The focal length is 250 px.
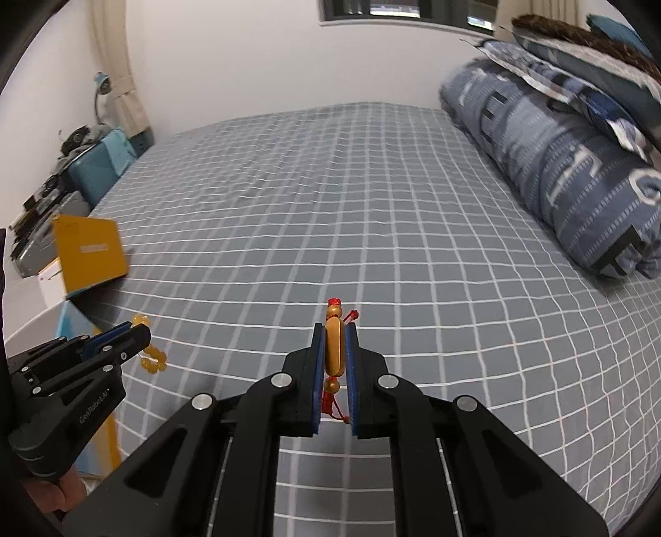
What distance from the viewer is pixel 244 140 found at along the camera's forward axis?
80.0 centimetres

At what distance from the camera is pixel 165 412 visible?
0.714 ft

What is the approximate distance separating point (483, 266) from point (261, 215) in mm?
420

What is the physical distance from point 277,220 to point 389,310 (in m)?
0.284

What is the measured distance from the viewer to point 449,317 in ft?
0.961

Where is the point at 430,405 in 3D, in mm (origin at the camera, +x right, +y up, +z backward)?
(26, -38, -61)

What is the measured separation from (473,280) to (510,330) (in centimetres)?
9.6

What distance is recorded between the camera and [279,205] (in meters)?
0.519

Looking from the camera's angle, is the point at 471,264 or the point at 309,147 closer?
the point at 471,264

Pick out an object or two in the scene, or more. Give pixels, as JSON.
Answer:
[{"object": "red cord bracelet", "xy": [334, 351]}]

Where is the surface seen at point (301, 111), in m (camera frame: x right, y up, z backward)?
(-0.144, 0.636, -0.882)

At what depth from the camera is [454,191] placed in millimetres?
514

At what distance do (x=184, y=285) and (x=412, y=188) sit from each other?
0.494m

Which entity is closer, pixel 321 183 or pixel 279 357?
pixel 279 357

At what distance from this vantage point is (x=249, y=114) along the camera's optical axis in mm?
926

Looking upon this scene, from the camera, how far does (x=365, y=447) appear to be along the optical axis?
0.199 metres

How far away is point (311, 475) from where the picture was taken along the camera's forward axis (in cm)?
18.2

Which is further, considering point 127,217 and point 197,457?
point 127,217
